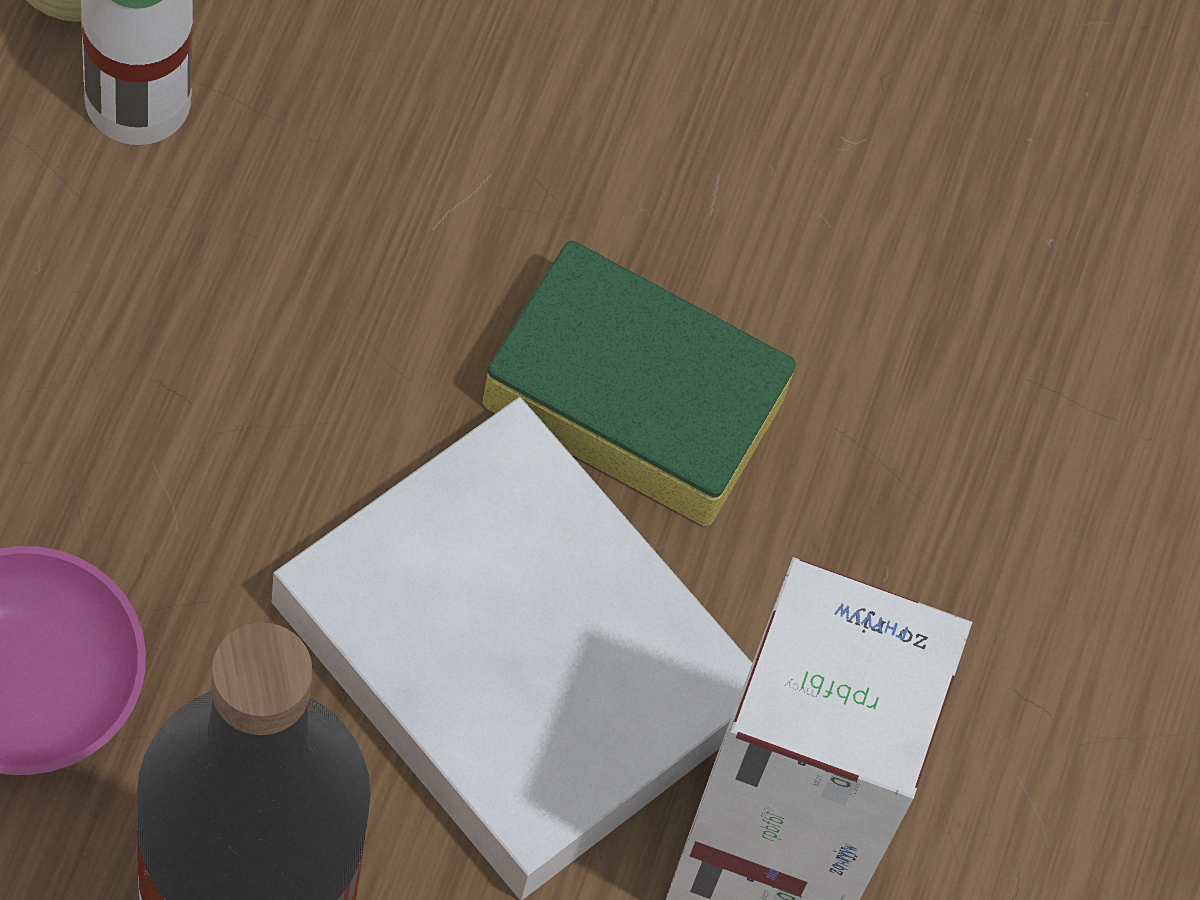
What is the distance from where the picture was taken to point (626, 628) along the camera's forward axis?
1.514 metres

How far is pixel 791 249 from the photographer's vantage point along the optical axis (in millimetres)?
1622

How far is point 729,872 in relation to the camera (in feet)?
4.726

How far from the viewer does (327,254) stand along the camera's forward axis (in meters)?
1.601

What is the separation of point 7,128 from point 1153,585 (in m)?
0.490

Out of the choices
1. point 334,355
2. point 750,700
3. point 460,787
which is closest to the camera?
point 750,700

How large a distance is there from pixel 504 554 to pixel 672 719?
90mm

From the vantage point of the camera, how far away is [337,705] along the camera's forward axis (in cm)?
152.5

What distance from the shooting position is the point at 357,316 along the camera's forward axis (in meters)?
1.591

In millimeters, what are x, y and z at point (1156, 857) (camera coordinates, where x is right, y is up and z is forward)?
(212, -155, 1533)

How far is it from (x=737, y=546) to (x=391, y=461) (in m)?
0.139

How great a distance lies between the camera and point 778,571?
1565 mm

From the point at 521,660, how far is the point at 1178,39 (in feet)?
1.340

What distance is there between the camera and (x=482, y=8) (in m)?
1.653

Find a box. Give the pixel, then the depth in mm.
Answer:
(822, 743), 1322 mm

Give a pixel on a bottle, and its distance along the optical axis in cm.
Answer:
(253, 785), 125.8 cm

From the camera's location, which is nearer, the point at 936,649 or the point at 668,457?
the point at 936,649

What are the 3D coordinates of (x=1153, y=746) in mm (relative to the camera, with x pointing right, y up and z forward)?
(214, -114, 1551)

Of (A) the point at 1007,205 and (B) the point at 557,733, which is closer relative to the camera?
(B) the point at 557,733
